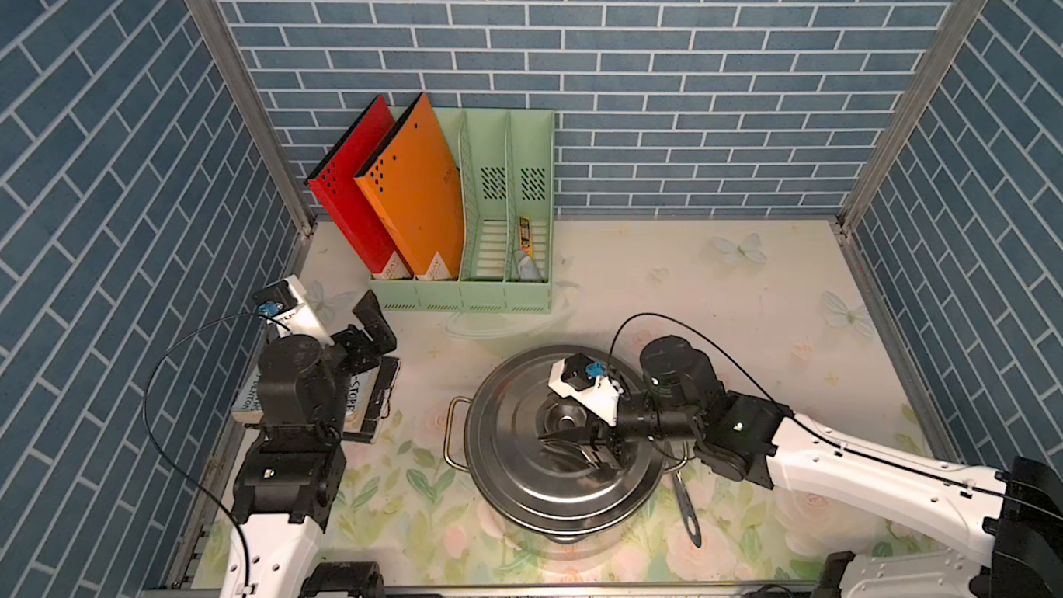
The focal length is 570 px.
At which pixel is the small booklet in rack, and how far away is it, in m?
(528, 269), 1.119 m
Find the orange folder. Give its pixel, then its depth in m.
(409, 185), 0.917 m
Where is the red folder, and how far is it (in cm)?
(335, 184), 88.7 cm
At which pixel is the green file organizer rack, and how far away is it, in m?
(508, 235), 1.163 m
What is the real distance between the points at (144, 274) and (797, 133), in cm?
111.2
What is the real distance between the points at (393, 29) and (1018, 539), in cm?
99.4
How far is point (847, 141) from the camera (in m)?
1.12
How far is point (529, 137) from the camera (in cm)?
106.5
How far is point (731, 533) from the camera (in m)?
0.83
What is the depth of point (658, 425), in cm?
64.9
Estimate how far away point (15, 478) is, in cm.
58.9
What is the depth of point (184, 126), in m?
0.86
